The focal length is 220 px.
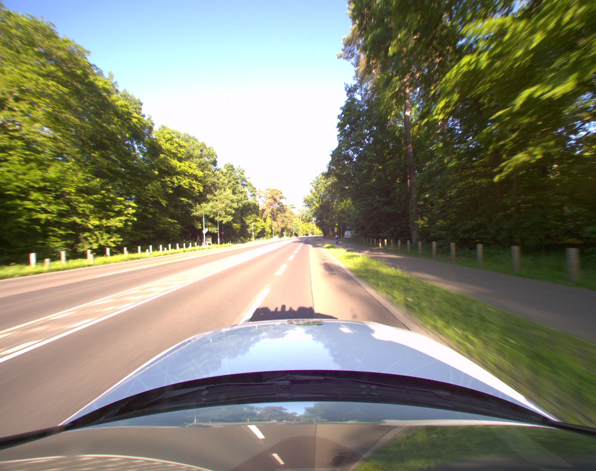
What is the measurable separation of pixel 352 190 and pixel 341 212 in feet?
132

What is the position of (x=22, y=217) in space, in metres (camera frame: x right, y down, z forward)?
(-18.00, -1.05, 14.34)

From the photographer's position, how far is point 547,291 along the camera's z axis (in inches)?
205

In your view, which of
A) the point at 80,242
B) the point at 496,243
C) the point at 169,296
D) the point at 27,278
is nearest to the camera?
the point at 169,296

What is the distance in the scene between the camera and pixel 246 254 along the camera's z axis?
18.5 metres

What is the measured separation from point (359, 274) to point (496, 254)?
21.1 feet

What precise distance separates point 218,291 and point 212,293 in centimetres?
16

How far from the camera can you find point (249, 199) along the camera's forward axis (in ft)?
201

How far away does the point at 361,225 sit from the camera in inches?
1222

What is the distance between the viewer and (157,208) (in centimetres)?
3357

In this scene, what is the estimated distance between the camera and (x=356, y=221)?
31741 millimetres

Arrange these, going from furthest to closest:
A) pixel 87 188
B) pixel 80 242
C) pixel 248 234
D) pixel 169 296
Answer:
pixel 248 234 → pixel 80 242 → pixel 87 188 → pixel 169 296

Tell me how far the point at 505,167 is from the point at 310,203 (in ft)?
234

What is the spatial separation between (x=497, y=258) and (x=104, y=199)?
2653cm

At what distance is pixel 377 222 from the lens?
2718 centimetres

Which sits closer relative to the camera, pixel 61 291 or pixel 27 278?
pixel 61 291

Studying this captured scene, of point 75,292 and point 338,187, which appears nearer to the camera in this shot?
point 75,292

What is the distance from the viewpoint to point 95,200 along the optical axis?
17.5m

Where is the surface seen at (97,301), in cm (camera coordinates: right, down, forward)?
(-505, 165, 550)

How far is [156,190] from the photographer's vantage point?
83.4 ft

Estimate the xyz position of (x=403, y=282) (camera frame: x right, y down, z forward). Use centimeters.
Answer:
(309, 144, 677)

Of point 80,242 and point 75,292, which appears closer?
point 75,292

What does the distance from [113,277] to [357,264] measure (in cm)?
1020
